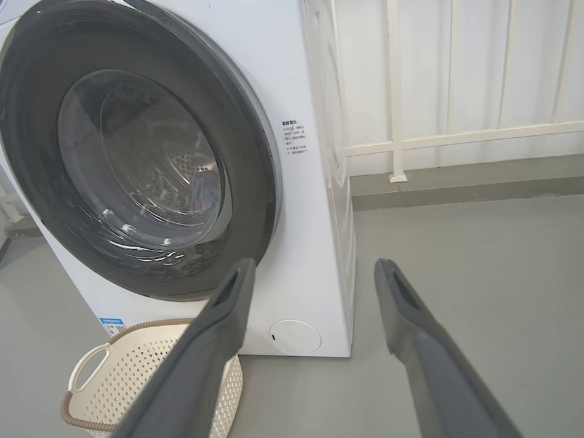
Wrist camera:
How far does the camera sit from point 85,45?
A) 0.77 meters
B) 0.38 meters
B
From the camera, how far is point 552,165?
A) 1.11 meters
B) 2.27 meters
A
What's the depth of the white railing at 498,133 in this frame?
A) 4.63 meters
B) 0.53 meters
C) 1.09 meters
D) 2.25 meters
C
